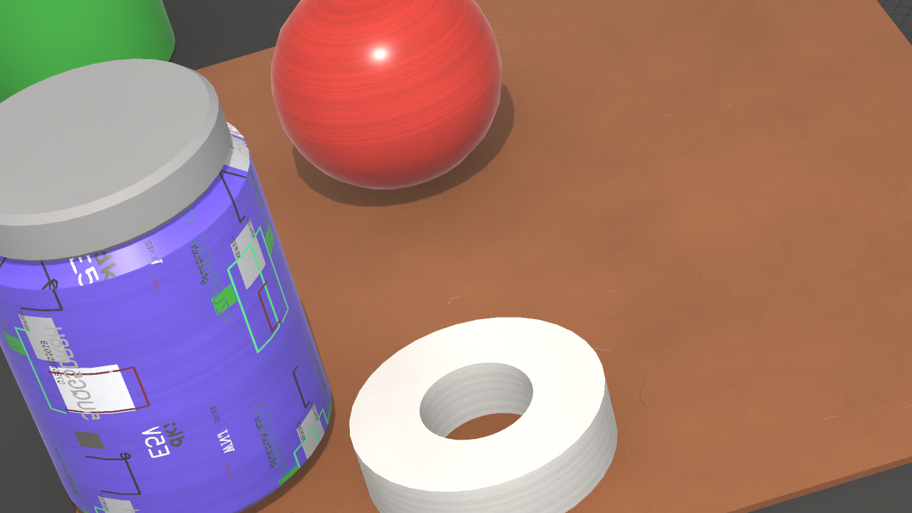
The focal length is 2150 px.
Quick check: how far is the jar seen at (150, 295) from the surface at (417, 363)?
~3.6 inches
What's the depth to the jar seen at (150, 295)?
~21.7 inches
Can you tell how much farther the camera is from the surface at (40, 0) than from the surface at (190, 508)?
~7.4 inches
Which of these two is further from the camera: the surface at (1, 362), the surface at (551, 499)?
the surface at (1, 362)
Checking: how far is the surface at (190, 508) from the surface at (641, 403)?
~5.1 inches
